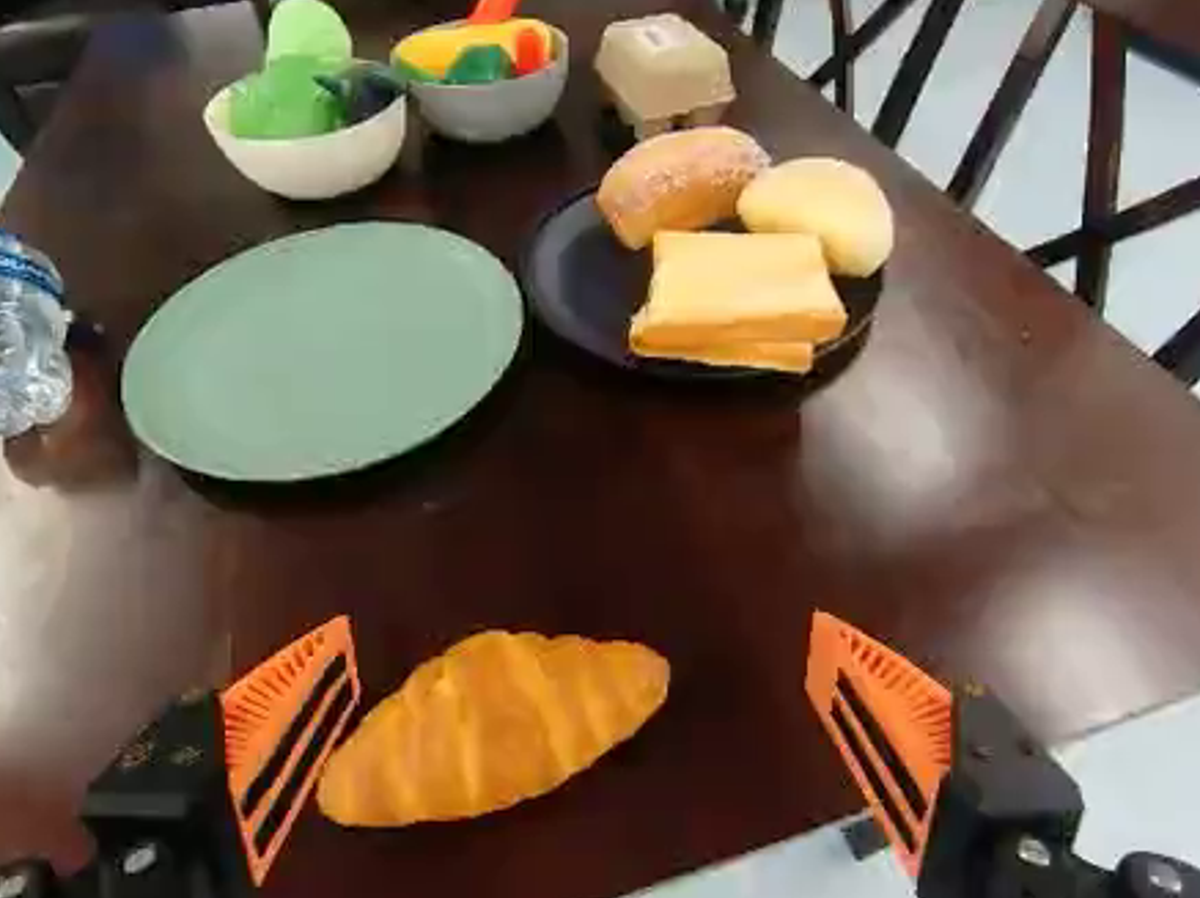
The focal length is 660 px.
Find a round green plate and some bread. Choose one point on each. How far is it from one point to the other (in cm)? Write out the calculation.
Round green plate: at (325, 350), depth ~ 44.0 cm
Bread: at (503, 718), depth ~ 24.5 cm
Difference in the image plane ~ 22.8 cm
Depth difference = 44.0 - 24.5 = 19.5 cm
Distance = sqrt(difference in the image plane**2 + depth difference**2) = sqrt(22.8**2 + 19.5**2) = 30.0 cm
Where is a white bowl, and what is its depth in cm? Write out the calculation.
Position in the image: (319, 168)
Edge pixels: (216, 142), (400, 150)
Apparent size = sqrt((400 - 216)**2 + (150 - 142)**2) = 184 px
Physical size ~ 14.4 cm
Distance = focal length * physical size / apparent size = 660 * 14.4 / 184 = 51.7 cm
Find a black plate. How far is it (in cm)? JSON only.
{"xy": [583, 278], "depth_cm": 48.2}
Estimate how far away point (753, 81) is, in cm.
66.8
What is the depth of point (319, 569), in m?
0.338
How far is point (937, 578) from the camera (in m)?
0.320
